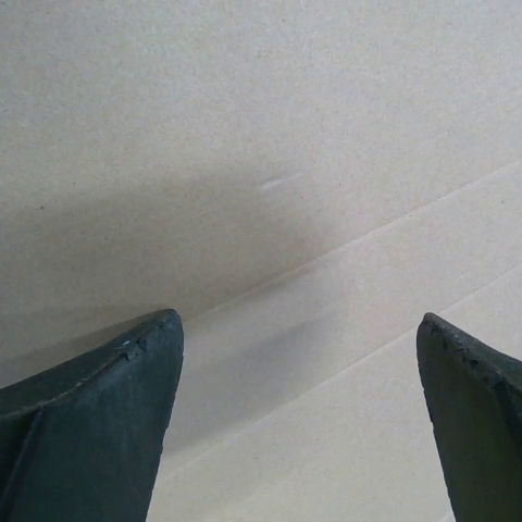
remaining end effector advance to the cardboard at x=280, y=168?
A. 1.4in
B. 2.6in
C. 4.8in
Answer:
A.
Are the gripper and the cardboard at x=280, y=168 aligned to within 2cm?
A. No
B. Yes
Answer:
A.
